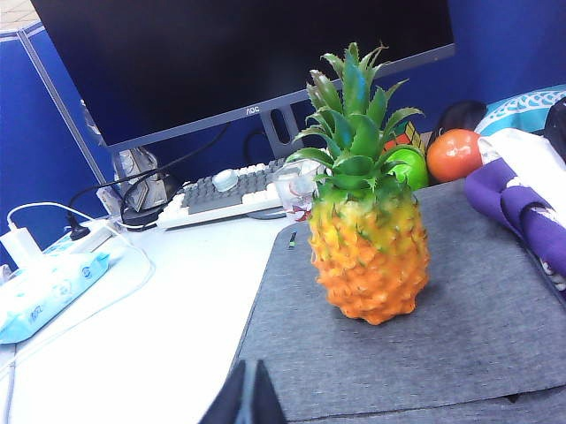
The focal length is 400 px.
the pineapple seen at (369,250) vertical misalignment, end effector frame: down 10.9 centimetres
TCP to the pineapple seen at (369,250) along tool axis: 19.1 centimetres
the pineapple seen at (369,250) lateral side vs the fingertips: right
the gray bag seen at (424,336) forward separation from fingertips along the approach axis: 16.7 centimetres
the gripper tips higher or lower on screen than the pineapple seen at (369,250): lower
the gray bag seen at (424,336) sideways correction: right 11.7 centimetres
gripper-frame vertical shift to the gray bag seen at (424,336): down 17.7 centimetres
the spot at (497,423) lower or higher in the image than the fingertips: lower
